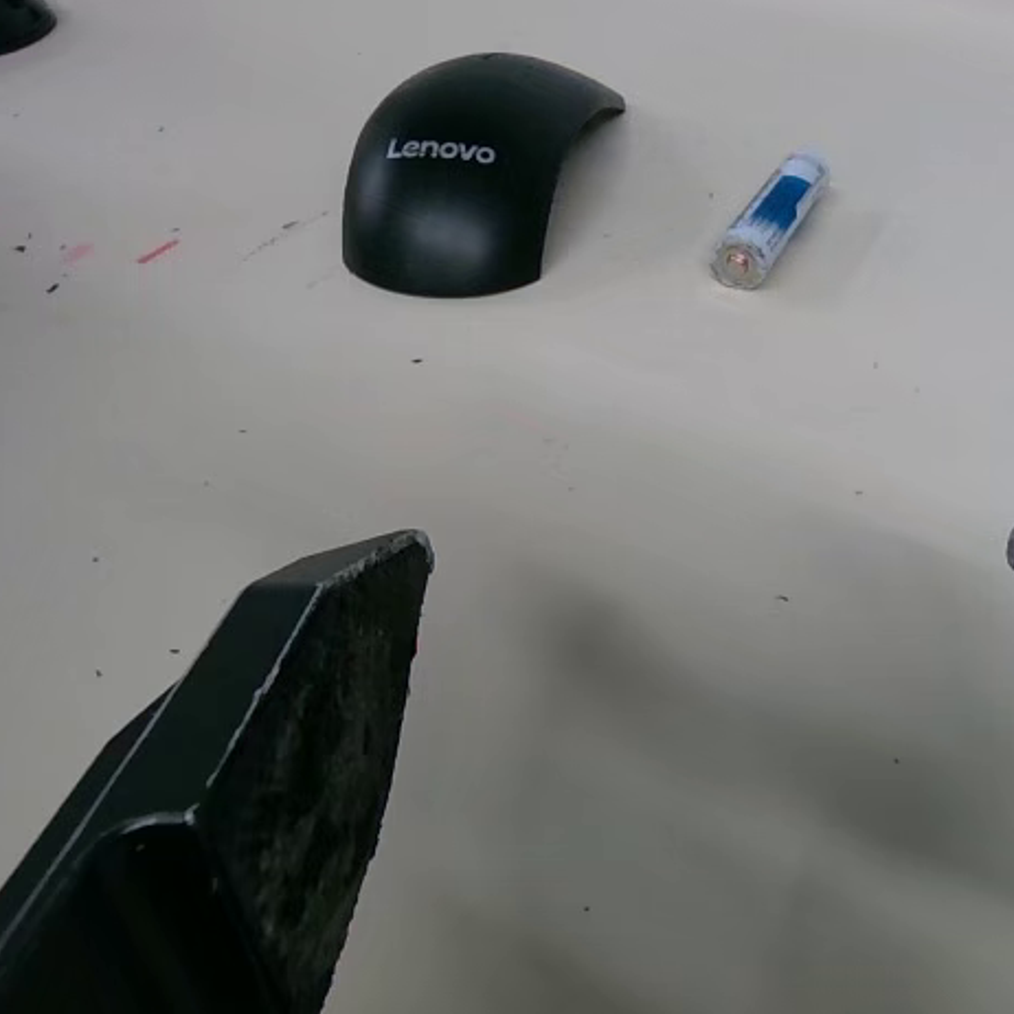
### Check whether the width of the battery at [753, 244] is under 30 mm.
yes

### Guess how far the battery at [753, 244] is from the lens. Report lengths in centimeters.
19.0 cm

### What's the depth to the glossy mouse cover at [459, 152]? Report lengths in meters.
0.191 m

